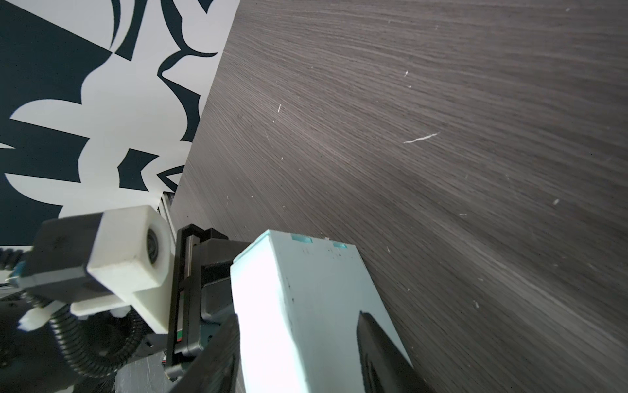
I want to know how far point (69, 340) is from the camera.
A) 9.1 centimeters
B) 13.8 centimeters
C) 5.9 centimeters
B
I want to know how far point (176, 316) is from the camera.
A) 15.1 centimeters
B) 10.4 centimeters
A
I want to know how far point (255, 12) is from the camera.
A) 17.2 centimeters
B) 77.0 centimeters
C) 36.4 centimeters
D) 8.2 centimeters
C
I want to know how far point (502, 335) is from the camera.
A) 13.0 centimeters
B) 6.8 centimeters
A
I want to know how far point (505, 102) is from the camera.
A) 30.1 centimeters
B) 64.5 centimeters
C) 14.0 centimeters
C
